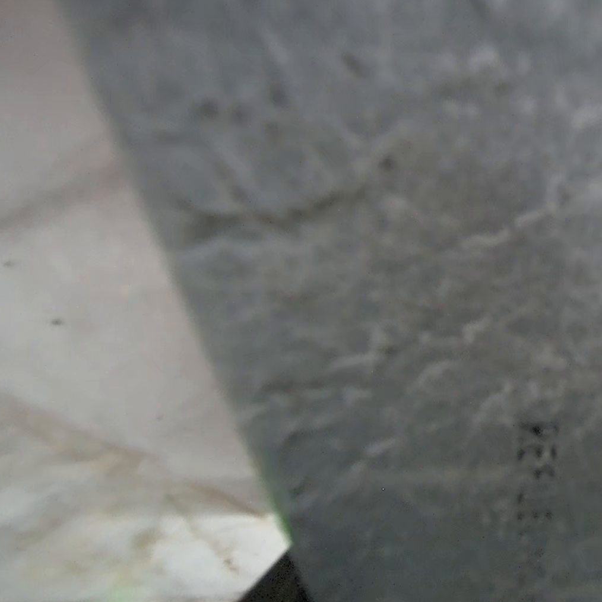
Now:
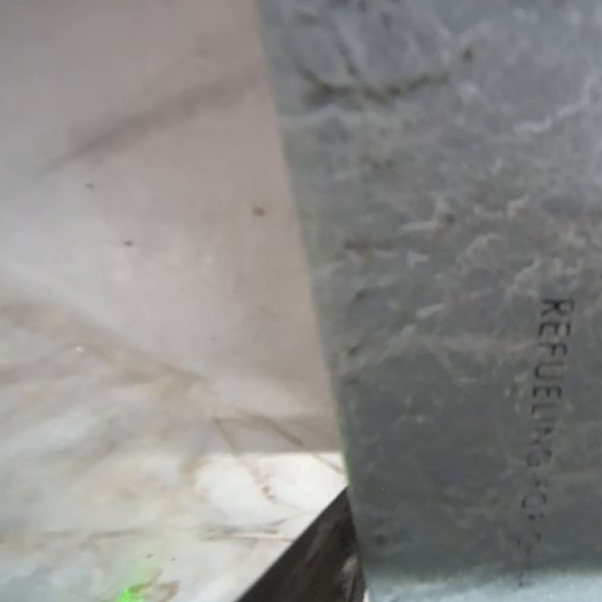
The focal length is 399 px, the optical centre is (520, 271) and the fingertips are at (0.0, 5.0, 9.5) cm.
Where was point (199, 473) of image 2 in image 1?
[154, 547]
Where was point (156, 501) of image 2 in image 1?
[108, 574]
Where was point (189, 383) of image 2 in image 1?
[136, 461]
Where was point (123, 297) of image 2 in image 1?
[57, 376]
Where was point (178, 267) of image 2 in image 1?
[116, 345]
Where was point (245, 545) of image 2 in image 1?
out of view
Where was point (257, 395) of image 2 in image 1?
[213, 471]
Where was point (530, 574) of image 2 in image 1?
out of view
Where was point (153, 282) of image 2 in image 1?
[89, 361]
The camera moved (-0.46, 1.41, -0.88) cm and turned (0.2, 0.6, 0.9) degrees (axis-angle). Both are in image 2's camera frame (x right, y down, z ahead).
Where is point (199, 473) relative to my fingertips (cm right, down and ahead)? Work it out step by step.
Same point in image 1: (154, 547)
Lens distortion: small
With the camera's turn undone = (154, 547) rotated by (-0.2, -0.6, -0.9) degrees = (150, 558)
Parallax in y = 558 − 473 = 85 px
Pixels from centre = 558 − 271 = 287 px
Depth = (focal length × move down − pixels from centre × move ahead) / parallax = (399 × 1.41 − 287 × (-0.88)) / 85 = (562.59 − (-252.56)) / 85 = 815.15 / 85 = 9.6 cm
Right of the camera ≈ -7.7 cm
Down from the camera ≈ 4.5 cm
From the fingertips = (right, down, depth) − fingertips = (-7.7, 4.5, 9.6) − (0.0, 5.0, 9.5) = (-7.7, -0.5, 0.1) cm
Between the fingers? no
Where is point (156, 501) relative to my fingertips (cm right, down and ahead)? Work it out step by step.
Same point in image 1: (108, 574)
Lens distortion: small
With the camera's turn undone = (108, 574) rotated by (-0.2, -0.6, -0.9) degrees = (103, 586)
Parallax in y = 586 − 501 = 85 px
Pixels from centre = 586 − 271 = 315 px
Depth = (focal length × move down − pixels from centre × move ahead) / parallax = (399 × 1.41 − 315 × (-0.88)) / 85 = (562.59 − (-277.2)) / 85 = 839.79 / 85 = 9.9 cm
Right of the camera ≈ -9.0 cm
Down from the camera ≈ 5.3 cm
From the fingertips = (right, down, depth) − fingertips = (-9.0, 5.3, 9.9) − (0.0, 5.0, 9.5) = (-9.0, 0.3, 0.4) cm
Between the fingers? no
